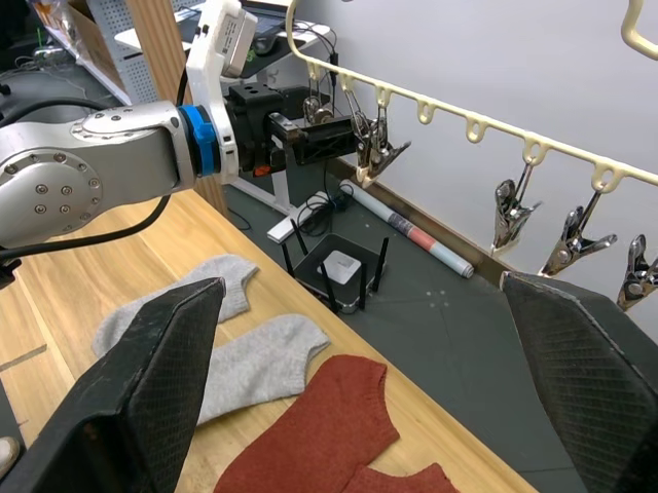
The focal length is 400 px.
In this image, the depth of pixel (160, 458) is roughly 68 mm.
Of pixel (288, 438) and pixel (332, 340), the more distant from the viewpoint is pixel (332, 340).
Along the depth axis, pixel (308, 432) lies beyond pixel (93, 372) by 282 mm.
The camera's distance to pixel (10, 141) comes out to 210 mm.
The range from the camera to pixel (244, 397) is 381 mm.
